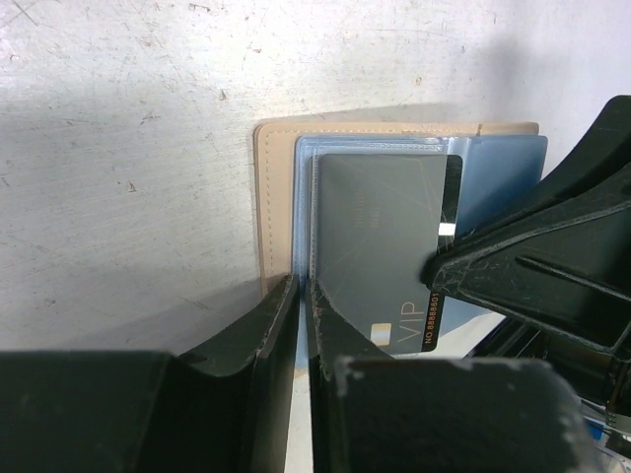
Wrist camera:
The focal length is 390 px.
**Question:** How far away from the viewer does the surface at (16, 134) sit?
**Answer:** I'd say 9 cm.

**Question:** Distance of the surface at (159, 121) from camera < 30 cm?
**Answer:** yep

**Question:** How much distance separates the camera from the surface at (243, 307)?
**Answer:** Roughly 14 cm.

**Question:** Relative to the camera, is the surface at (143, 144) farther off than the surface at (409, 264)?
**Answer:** nope

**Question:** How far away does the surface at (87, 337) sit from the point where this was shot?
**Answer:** It's 11 cm away.

